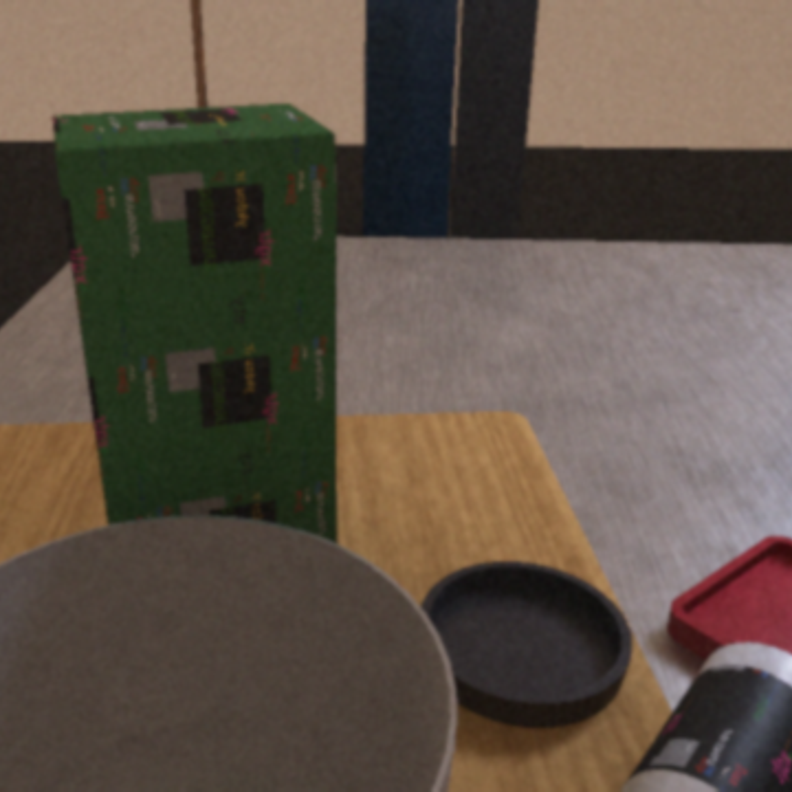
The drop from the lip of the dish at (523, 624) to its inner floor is 0.012 metres.
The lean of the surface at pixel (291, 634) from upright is 13 deg.
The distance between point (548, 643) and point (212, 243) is 0.231 metres.
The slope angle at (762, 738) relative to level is 17 deg.
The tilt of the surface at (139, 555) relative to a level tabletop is 87 deg.
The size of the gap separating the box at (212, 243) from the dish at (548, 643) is 0.040 metres.
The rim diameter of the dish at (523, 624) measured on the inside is 0.084 metres.
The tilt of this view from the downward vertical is 63 deg.
